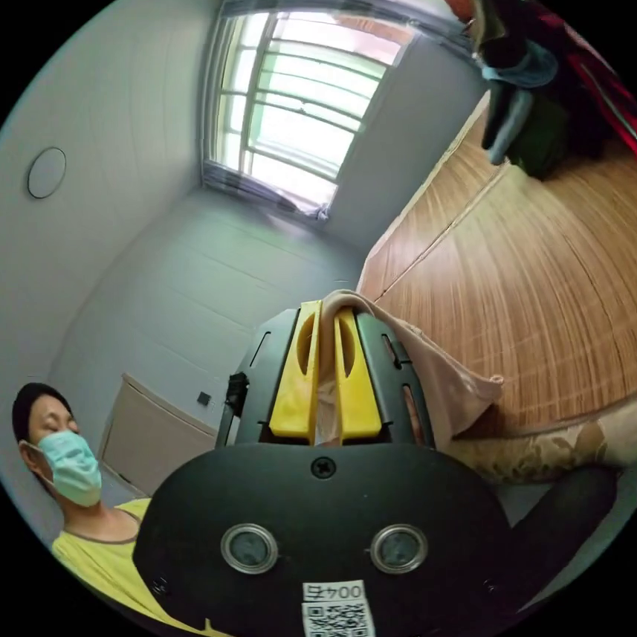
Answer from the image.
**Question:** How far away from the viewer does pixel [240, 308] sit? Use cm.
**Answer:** roughly 200.9 centimetres

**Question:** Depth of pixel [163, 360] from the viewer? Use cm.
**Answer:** roughly 159.7 centimetres

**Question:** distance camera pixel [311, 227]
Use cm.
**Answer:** roughly 268.8 centimetres

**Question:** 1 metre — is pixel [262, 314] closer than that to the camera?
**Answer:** no

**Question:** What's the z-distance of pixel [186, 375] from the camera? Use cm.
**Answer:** roughly 162.3 centimetres

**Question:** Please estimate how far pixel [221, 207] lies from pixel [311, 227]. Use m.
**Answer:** roughly 1.283 metres

